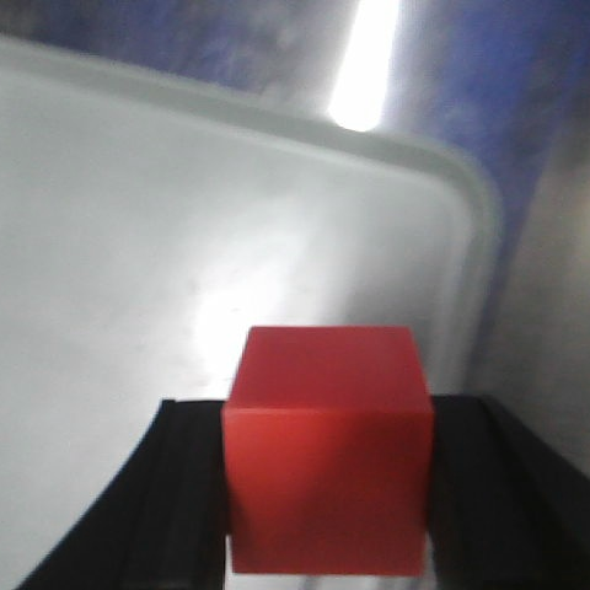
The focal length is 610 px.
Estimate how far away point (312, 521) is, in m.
0.108
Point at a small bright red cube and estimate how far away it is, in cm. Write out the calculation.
Position in the image: (327, 414)
Edge pixels: (225, 451), (430, 451)
Apparent size = 430 - 225 = 205 px
Actual size ≈ 3.4 cm
Distance = focal length * actual size / apparent size = 610 * 3.4 / 205 = 10.1 cm
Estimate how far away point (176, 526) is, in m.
0.081
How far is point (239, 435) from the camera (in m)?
0.101
